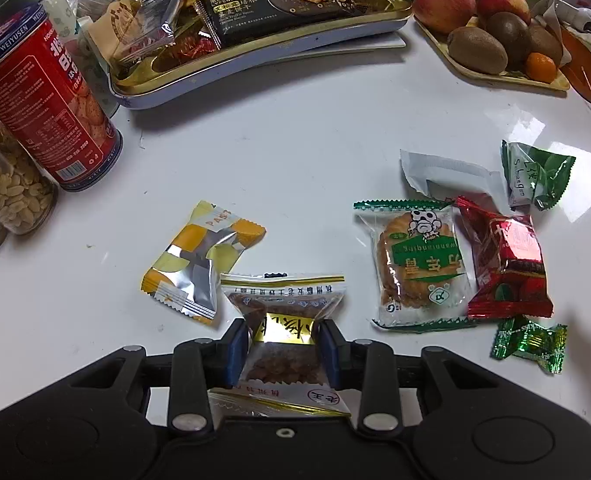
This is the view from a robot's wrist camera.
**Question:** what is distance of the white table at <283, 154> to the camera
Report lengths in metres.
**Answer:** 0.234 metres

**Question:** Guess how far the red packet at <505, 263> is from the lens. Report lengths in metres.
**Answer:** 0.149 metres

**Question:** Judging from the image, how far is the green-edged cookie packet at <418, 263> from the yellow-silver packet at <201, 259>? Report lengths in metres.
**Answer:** 0.122 metres

